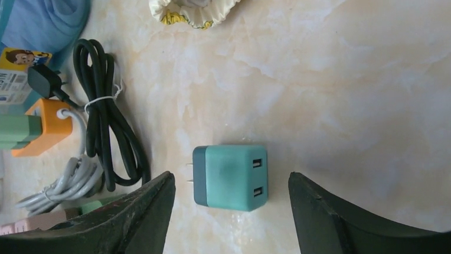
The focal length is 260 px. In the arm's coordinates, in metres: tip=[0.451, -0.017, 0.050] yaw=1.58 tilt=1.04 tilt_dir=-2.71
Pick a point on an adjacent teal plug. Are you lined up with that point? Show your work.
Adjacent teal plug: at (230, 166)
Going straight down, the gripper lands at: (240, 175)
Error right in the image ≈ -0.007 m
Error up in the image ≈ 0.005 m
Image right, in the arm's axes = (cos(yaw), sin(yaw)) = (cos(1.58), sin(1.58)) = (-0.009, 1.000)
Image up, in the arm's axes = (-sin(yaw), cos(yaw)) = (-1.000, -0.009)
Move = error right * image right + error up * image up = -0.007 * (-0.009, 1.000) + 0.005 * (-1.000, -0.009) = (-0.005, -0.007) m
New position = tip + move = (0.451, -0.017) + (-0.005, -0.007) = (0.446, -0.024) m
Distance to move = sqrt((-0.005)^2 + (-0.007)^2) = 0.009 m
Lined up (within 0.02 m)? 0.009 < 0.02, so yes
